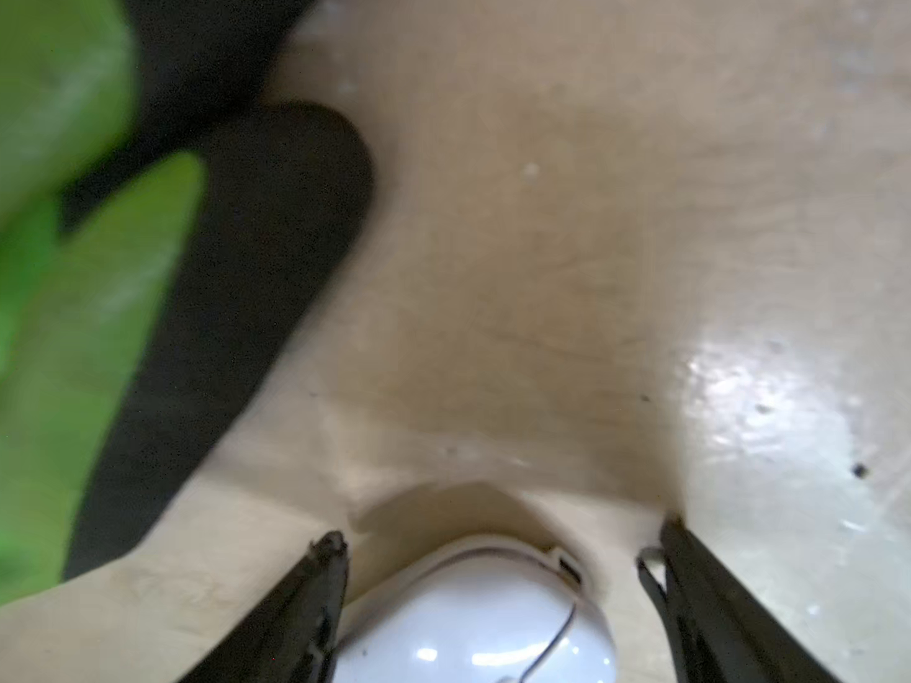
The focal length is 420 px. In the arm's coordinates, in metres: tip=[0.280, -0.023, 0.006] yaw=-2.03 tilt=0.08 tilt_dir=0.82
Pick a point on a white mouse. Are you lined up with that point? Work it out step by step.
White mouse: at (486, 622)
Spot straight below the gripper: (513, 555)
Offset right in the picture ≈ -0.004 m
Offset up in the picture ≈ 0.001 m
Picture right, in the arm's axes = (cos(yaw), sin(yaw)) = (cos(-2.03), sin(-2.03)) = (-0.443, -0.896)
Picture up, in the arm's axes = (-sin(yaw), cos(yaw)) = (0.896, -0.443)
Move = offset right × picture right + offset up × picture up = -0.004 × (-0.443, -0.896) + 0.001 × (0.896, -0.443) = (0.003, 0.003) m
Target = tip + move = (0.280, -0.023) + (0.003, 0.003) = (0.283, -0.020) m
Distance to move = √(0.003² + 0.003²) = 0.004 m
Lined up (within 0.02 m)? 0.004 < 0.02, so yes
